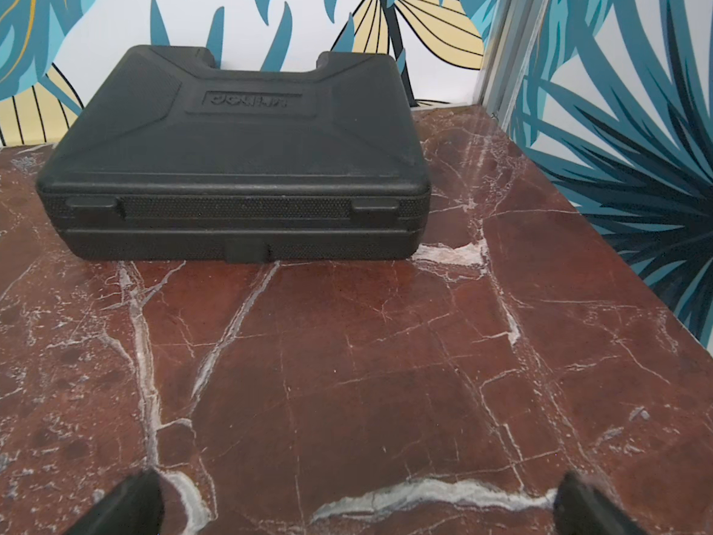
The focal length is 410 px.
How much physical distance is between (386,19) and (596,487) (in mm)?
393

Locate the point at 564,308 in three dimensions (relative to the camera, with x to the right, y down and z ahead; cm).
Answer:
(13.7, 2.5, 27.1)

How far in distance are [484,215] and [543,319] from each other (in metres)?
0.096

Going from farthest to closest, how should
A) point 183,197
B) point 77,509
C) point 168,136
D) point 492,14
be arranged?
point 492,14 > point 168,136 > point 183,197 > point 77,509

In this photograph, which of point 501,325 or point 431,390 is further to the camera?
point 501,325

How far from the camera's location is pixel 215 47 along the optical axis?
1.233 feet

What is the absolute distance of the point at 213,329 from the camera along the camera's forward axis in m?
0.243

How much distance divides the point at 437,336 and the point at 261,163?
144 millimetres

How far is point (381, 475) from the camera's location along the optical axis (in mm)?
198

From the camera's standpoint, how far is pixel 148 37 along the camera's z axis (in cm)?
35.7

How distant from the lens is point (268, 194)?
0.236 metres

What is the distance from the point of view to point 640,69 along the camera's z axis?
0.320m

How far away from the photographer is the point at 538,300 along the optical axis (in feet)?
0.898

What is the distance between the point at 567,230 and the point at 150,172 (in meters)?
0.299

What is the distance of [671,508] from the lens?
0.645ft

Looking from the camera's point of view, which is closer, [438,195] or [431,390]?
[431,390]

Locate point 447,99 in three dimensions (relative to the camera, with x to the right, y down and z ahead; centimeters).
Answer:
(10.5, -18.1, 47.2)

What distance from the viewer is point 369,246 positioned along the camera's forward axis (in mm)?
268

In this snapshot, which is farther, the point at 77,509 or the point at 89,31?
the point at 89,31

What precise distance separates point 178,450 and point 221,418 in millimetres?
23

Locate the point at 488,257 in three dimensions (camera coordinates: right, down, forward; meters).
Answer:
(0.095, -0.007, 0.296)

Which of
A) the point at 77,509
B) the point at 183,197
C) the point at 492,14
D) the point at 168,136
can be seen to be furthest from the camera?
the point at 492,14

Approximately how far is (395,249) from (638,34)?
0.833 feet
